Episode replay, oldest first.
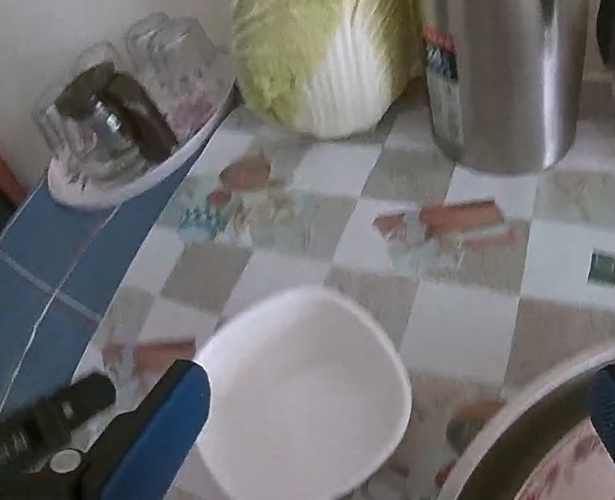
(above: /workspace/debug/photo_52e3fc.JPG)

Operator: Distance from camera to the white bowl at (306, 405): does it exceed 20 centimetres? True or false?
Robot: True
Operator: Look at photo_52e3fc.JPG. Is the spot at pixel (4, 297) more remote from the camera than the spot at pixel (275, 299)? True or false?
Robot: True
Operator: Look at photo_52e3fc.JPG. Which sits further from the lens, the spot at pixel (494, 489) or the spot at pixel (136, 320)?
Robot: The spot at pixel (136, 320)
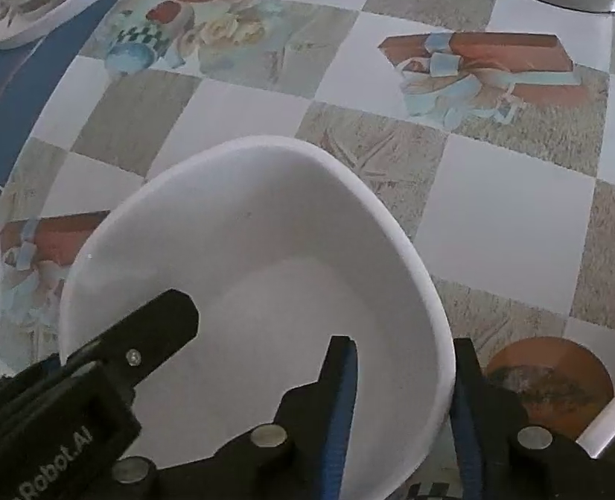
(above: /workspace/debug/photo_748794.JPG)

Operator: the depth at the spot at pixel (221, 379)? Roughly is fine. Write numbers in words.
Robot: Seventeen centimetres
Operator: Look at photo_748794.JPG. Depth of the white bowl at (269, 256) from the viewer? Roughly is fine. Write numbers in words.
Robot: Seventeen centimetres
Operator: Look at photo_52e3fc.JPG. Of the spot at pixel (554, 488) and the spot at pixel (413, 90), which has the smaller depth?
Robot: The spot at pixel (554, 488)
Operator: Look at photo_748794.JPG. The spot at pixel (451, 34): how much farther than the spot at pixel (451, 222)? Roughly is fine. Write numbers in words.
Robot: Three centimetres
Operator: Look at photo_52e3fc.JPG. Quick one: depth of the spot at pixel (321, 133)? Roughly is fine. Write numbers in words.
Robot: Thirty-eight centimetres
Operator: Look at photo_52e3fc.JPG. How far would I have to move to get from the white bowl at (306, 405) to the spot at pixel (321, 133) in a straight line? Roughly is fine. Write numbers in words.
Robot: Twenty-two centimetres
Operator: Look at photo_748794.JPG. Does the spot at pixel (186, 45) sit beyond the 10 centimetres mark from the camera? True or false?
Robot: True
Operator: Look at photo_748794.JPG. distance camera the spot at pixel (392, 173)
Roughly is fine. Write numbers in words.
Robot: Eighteen centimetres
